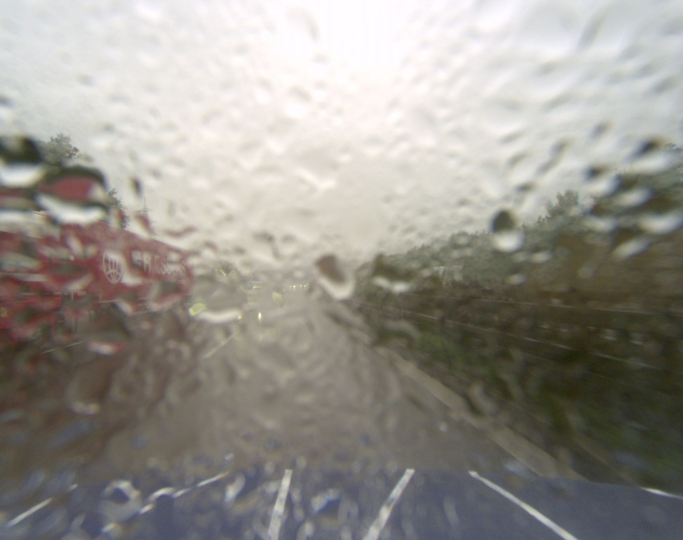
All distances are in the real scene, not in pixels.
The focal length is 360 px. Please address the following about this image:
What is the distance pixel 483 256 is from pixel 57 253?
61534 millimetres

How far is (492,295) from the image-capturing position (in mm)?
8409

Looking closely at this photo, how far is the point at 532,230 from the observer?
5436 cm

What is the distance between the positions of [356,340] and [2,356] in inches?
375

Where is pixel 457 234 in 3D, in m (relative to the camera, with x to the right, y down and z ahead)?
(23.12, -7.08, 80.60)

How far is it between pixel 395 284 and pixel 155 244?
11537 millimetres

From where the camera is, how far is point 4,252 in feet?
25.5

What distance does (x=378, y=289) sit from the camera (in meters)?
13.9

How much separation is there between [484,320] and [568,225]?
4421cm

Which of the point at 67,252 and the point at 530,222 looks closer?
the point at 67,252

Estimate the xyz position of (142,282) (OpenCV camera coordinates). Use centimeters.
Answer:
(-900, 56, 1490)

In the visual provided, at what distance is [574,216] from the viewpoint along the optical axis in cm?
4537

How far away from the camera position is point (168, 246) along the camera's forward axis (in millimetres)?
18233

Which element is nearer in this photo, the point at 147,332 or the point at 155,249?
the point at 147,332

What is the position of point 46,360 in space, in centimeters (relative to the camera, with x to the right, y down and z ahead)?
(-726, 220, 769)

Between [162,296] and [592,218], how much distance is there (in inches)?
1730

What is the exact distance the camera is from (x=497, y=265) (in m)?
53.9

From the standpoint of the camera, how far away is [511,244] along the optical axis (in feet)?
178

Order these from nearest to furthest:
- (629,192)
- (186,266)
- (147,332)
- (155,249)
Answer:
(147,332) → (155,249) → (186,266) → (629,192)

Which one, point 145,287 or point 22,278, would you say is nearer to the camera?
point 22,278

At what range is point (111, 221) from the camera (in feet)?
101

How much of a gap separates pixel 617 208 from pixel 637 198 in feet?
5.19

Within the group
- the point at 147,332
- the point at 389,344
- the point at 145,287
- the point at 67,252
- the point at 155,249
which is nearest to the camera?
the point at 389,344
